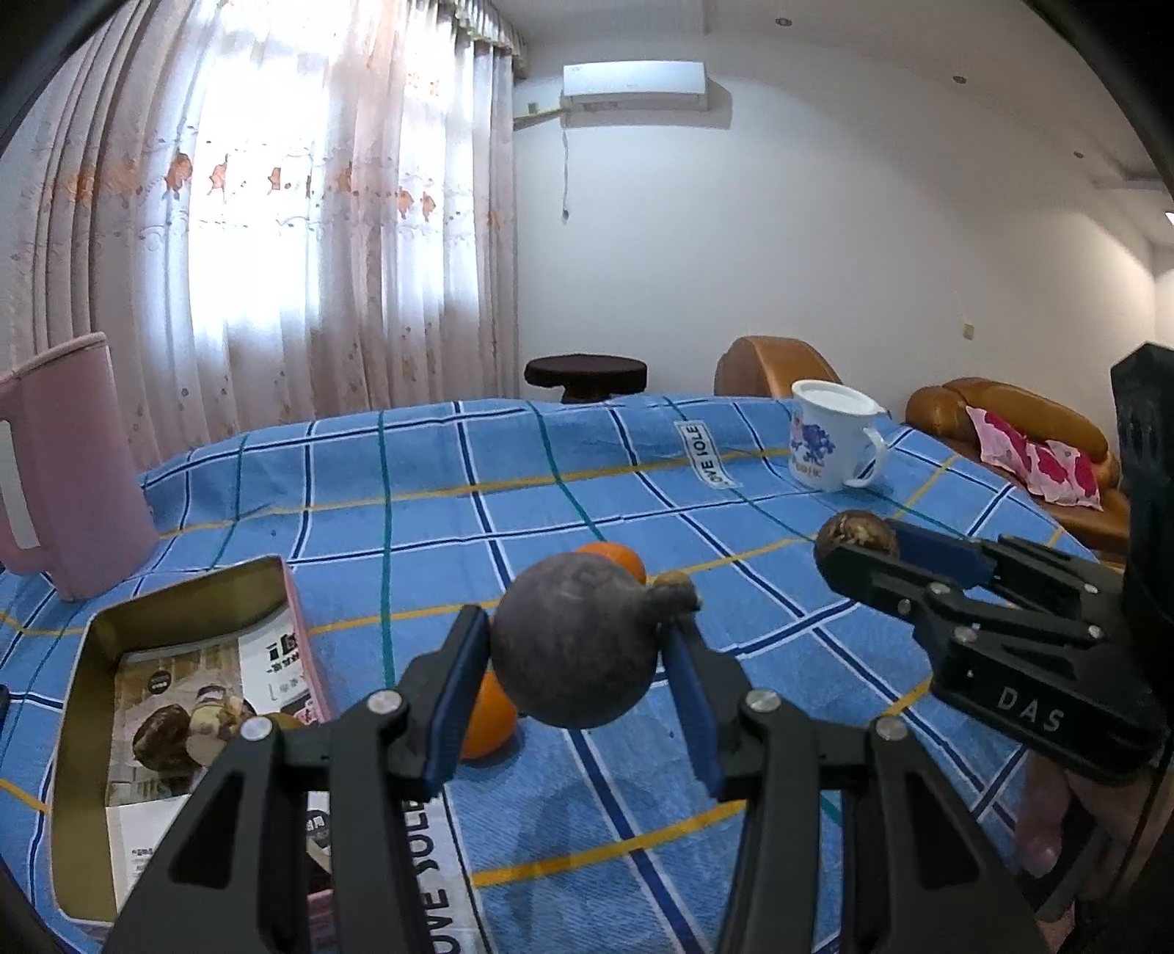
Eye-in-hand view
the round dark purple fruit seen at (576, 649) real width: 4.3 cm
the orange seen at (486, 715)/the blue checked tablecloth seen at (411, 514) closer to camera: The orange
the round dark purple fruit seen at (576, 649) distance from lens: 10.0 cm
